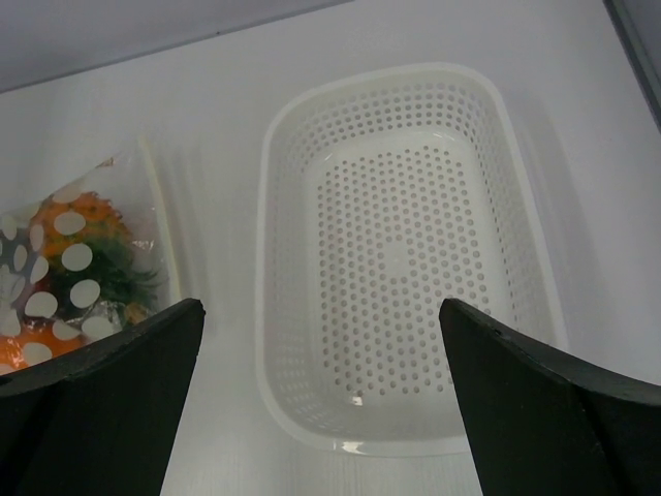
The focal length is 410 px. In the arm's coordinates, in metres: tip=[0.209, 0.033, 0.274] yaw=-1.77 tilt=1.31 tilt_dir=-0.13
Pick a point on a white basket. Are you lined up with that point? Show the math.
White basket: pixel (398, 206)
Going straight down, the gripper lands at: (393, 384)
Offset right in the image ≈ 0.018 m
Offset up in the image ≈ 0.187 m
Image right, in the arm's axes = (cos(yaw), sin(yaw)) = (cos(-1.77), sin(-1.77)) = (-0.198, -0.980)
Image up, in the arm's axes = (-sin(yaw), cos(yaw)) = (0.980, -0.198)
Move = offset right × image right + offset up × image up = 0.018 × (-0.198, -0.980) + 0.187 × (0.980, -0.198) = (0.180, -0.055) m
Target = tip + move = (0.209, 0.033) + (0.180, -0.055) = (0.389, -0.022) m
Distance to move = √(0.180² + (-0.055)²) = 0.188 m
Lined up (within 0.02 m)? 0.188 ≥ 0.02, so no
